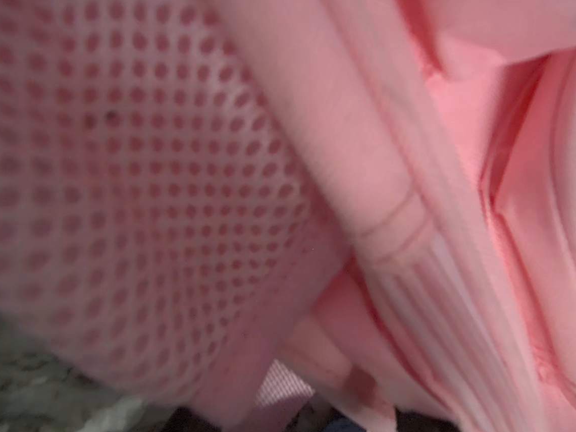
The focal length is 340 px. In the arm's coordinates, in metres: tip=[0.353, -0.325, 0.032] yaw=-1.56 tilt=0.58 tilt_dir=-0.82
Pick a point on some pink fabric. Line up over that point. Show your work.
Pink fabric: pixel (507, 57)
Where the gripper would land: (282, 360)
Offset right in the image ≈ 0.029 m
Offset up in the image ≈ 0.077 m
Image right, in the arm's axes = (cos(yaw), sin(yaw)) = (cos(-1.56), sin(-1.56)) = (0.011, -1.000)
Image up, in the arm's axes = (-sin(yaw), cos(yaw)) = (1.000, 0.011)
Move = offset right × image right + offset up × image up = 0.029 × (0.011, -1.000) + 0.077 × (1.000, 0.011) = (0.077, -0.028) m
Target = tip + move = (0.353, -0.325) + (0.077, -0.028) = (0.430, -0.353) m
Length of the move = √(0.077² + (-0.028)²) = 0.082 m
Lined up before moving (within 0.02 m)? 0.082 ≥ 0.02, so no
